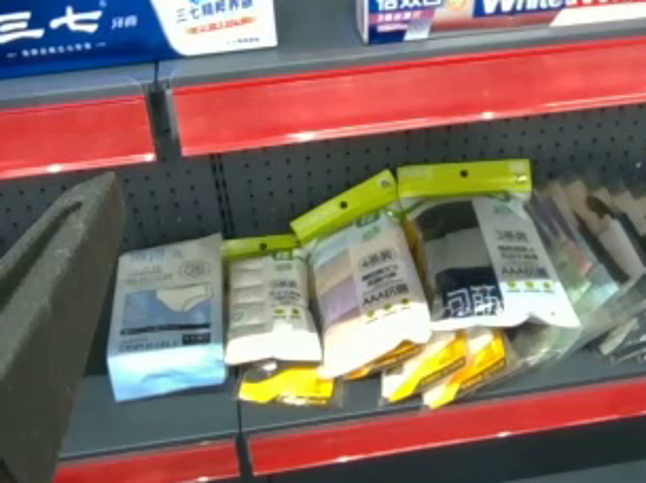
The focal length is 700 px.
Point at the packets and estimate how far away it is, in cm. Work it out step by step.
Pixel: (356, 284)
Opposite edges: (313, 286), (410, 261)
Apparent span = sqrt((410 - 313)**2 + (286 - 261)**2) = 100 px
Actual span ~ 11.6 cm
Distance = focal length * actual span / apparent span = 700 * 11.6 / 100 = 81.2 cm
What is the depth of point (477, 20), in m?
0.426
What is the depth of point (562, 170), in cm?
92.3
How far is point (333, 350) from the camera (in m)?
0.734
